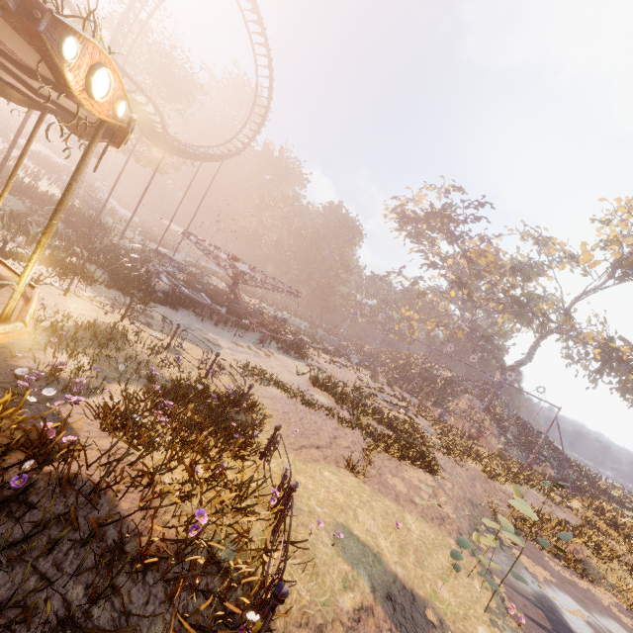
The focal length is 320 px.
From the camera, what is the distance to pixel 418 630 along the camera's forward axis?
5379 millimetres

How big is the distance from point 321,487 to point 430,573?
2893 millimetres

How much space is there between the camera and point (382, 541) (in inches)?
265

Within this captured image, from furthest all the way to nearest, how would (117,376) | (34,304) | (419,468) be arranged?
(419,468), (117,376), (34,304)

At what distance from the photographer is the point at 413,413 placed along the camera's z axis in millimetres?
25359

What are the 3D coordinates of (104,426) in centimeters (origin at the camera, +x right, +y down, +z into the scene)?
(-383, 199, 571)

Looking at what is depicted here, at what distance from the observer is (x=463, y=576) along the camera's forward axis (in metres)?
7.43

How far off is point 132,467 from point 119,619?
188 centimetres

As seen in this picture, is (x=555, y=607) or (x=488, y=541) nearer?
(x=488, y=541)

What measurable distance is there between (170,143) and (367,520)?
2679 cm

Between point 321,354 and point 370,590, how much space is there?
24.7m

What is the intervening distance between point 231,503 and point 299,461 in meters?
3.42

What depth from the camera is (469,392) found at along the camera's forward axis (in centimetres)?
3944

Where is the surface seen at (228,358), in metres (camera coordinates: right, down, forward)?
(-3.81, 1.83, 13.79)

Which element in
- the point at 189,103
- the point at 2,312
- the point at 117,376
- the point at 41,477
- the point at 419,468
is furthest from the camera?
the point at 189,103

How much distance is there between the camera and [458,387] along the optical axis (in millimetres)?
40312

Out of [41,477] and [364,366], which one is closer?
[41,477]

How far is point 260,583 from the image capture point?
420cm

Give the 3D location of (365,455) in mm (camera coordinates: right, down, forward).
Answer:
(1667, 4730, 10773)

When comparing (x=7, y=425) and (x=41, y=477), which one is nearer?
(x=41, y=477)

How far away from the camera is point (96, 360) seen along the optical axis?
8109 millimetres

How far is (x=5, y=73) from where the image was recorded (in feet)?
17.5

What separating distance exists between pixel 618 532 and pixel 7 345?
30859 millimetres
